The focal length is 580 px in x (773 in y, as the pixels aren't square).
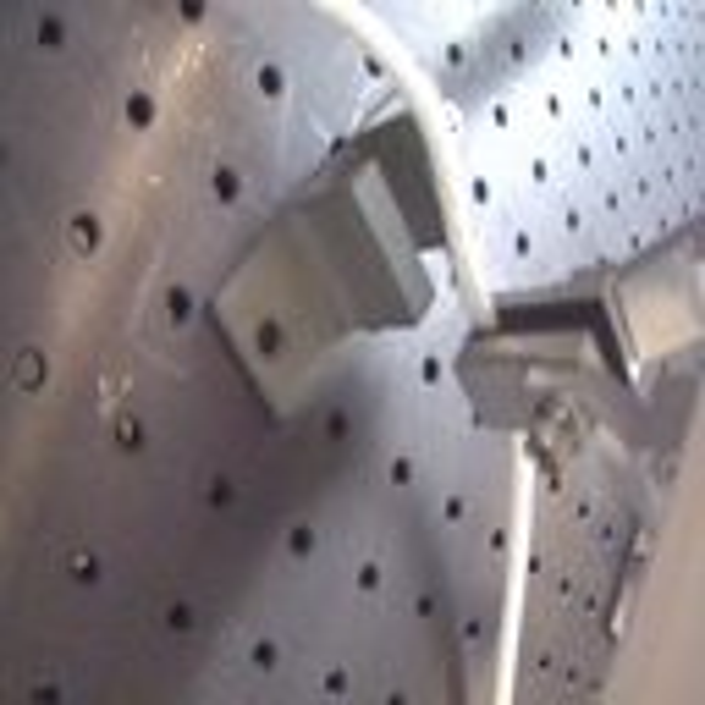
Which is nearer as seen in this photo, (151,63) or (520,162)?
(151,63)

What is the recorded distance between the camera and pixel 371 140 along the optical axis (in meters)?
0.136

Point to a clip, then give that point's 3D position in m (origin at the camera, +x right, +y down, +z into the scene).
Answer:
(338,261), at (-0.004, -0.016, 0.130)

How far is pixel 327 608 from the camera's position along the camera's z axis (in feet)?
0.466

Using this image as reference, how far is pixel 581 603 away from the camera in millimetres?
215

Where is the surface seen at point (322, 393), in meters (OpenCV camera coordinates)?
(-0.009, 0.007, 0.140)

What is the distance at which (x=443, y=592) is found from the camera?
16.7 centimetres

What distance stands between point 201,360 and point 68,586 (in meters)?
0.046

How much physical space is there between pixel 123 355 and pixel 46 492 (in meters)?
0.026

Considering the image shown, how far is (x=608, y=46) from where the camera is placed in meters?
0.225

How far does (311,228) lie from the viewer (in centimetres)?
13.0

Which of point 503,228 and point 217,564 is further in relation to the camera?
point 503,228

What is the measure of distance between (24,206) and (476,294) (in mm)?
96

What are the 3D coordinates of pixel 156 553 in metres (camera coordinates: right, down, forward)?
(-0.043, 0.031, 0.116)

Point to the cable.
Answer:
(426, 118)

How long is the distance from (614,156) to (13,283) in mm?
222

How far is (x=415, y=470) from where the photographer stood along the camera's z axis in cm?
15.9

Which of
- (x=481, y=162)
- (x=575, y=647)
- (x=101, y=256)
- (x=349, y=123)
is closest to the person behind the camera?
(x=101, y=256)

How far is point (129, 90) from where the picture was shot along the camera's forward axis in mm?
110
